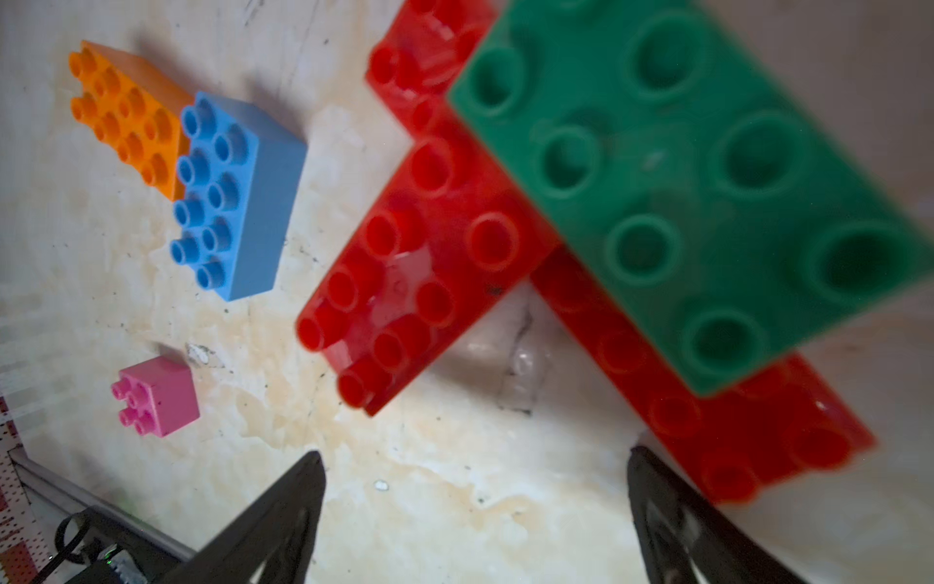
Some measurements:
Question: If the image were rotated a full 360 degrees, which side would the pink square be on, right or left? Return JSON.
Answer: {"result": "left"}

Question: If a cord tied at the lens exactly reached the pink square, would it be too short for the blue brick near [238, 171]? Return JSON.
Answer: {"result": "no"}

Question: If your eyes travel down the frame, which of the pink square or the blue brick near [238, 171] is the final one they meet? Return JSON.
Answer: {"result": "the pink square"}

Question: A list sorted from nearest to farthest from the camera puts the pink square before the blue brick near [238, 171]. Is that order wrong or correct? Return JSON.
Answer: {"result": "wrong"}

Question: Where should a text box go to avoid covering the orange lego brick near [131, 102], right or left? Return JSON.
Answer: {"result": "right"}

